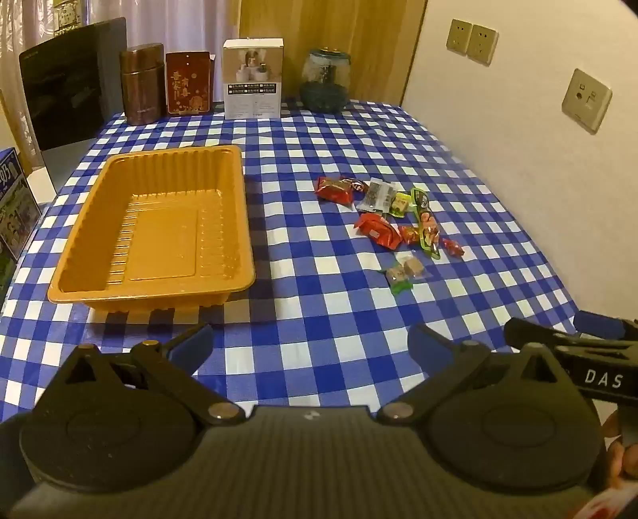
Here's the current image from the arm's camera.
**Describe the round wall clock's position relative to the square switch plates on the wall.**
No clock is visible, only wall plates

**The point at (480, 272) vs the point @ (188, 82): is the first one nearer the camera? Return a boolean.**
true

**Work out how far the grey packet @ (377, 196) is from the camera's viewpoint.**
0.440 m

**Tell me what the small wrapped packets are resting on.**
The wrapped packets are on the checked tablecloth.

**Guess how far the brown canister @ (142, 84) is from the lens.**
0.526 m

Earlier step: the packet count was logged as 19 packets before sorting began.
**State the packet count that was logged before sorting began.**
19 packets

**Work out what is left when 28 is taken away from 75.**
Taking 28 away from 75 leaves 47.

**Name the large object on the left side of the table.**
An orange plastic tray

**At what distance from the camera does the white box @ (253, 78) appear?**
0.574 m

